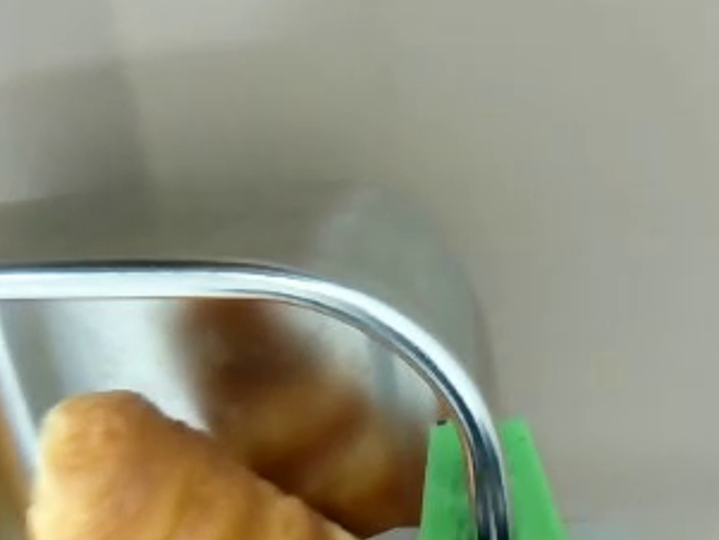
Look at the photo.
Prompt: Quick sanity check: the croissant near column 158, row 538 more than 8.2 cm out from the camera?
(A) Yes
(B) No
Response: A

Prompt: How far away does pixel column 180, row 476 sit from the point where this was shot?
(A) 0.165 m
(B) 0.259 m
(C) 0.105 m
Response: A

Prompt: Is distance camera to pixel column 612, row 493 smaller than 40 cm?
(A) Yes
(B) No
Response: A

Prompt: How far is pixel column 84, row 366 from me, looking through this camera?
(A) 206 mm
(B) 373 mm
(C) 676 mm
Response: A

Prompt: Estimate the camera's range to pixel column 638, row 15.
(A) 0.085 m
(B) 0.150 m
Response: B

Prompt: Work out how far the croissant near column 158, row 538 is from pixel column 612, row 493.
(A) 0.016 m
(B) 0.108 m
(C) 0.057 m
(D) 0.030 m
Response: B

